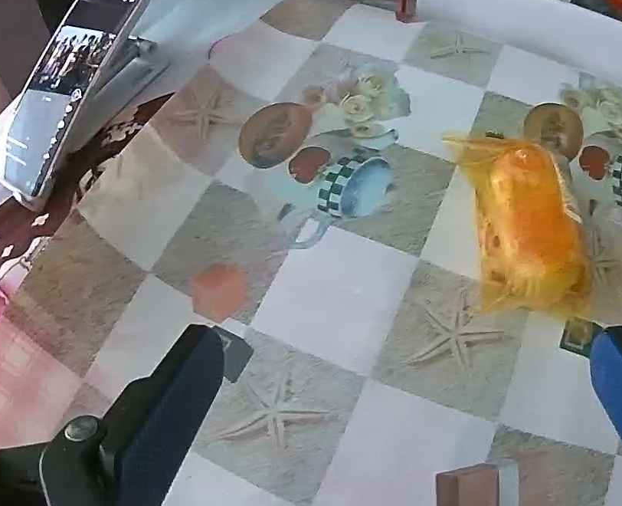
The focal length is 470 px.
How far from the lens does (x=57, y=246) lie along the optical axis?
0.697ft

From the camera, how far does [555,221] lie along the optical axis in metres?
0.183

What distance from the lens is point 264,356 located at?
0.216 meters

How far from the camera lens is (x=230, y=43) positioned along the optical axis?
306 mm

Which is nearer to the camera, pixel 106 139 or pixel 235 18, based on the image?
pixel 106 139

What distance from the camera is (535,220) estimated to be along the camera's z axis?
0.186 m

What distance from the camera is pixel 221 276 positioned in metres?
0.238

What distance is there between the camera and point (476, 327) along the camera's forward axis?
8.33 inches

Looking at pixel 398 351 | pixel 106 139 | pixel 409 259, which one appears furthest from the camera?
pixel 106 139

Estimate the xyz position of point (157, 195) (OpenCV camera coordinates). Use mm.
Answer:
(-87, -30, 254)

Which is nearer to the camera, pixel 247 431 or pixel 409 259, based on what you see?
pixel 247 431

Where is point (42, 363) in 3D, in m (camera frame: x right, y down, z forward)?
(-0.135, 0.056, 0.203)

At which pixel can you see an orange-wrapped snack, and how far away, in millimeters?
(531,231), 187 millimeters

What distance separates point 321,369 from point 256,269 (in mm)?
61

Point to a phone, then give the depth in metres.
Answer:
(71, 83), 0.276 metres

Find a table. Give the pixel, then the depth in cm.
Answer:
(376,448), 19.0 cm

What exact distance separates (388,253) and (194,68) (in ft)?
0.684

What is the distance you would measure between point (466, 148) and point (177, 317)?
6.57 inches

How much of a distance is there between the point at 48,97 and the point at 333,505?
29.9 cm

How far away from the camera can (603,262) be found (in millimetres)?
218
